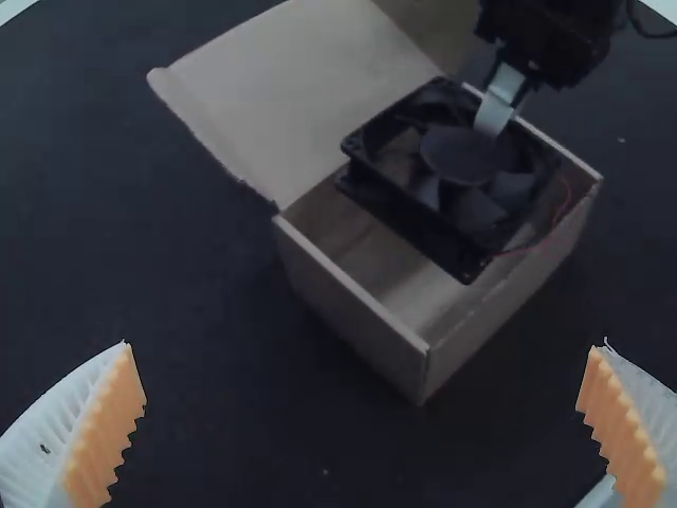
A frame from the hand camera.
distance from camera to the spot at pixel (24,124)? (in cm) The spot at pixel (24,124) sits about 54.6 cm away.
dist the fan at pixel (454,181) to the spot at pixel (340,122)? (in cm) Just about 10.3 cm.
